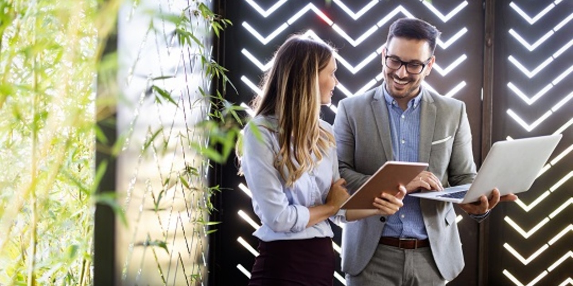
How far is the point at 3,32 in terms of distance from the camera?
1424 millimetres

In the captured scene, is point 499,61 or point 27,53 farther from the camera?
point 499,61

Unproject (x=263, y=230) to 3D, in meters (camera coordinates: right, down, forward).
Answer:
(-0.07, 0.28, 2.41)

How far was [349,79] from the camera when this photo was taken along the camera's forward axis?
13.2 feet

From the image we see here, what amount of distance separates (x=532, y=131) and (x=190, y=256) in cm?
209

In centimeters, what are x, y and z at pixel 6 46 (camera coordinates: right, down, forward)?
(-59, -20, 160)

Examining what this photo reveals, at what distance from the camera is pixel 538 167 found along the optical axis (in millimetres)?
2846

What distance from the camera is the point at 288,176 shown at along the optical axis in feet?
7.64

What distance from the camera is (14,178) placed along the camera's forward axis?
1.51m

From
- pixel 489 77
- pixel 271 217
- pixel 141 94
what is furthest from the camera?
pixel 489 77

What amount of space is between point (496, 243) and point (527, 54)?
1.04 m

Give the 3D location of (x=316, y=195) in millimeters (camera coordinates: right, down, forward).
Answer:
(98, 172, 2469)

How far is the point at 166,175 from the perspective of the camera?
2260 mm

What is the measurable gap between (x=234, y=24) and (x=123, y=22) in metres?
2.44

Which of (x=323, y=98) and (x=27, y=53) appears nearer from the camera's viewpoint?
(x=27, y=53)

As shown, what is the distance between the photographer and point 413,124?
2891mm

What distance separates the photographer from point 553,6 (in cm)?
407

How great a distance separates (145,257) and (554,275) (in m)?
2.82

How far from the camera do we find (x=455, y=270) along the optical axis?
9.28ft

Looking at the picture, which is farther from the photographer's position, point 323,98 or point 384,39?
point 384,39

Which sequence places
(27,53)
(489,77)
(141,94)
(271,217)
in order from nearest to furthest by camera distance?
(27,53)
(141,94)
(271,217)
(489,77)

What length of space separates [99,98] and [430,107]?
5.51 ft

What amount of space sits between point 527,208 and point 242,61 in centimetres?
173
